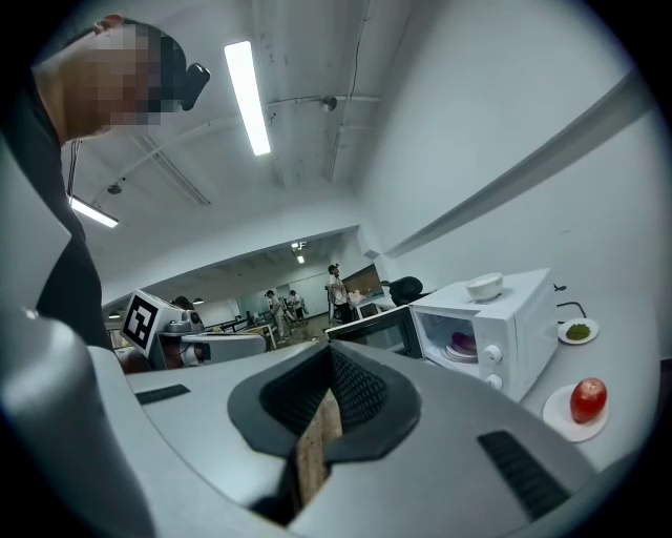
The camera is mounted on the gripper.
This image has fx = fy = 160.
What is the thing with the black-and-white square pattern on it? A printed marker tag
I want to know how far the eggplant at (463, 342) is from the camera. 42 cm from the camera.
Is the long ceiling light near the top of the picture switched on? Yes, it's on
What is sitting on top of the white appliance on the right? A white bowl
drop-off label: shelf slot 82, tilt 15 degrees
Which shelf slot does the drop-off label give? The label gives shelf slot 82.
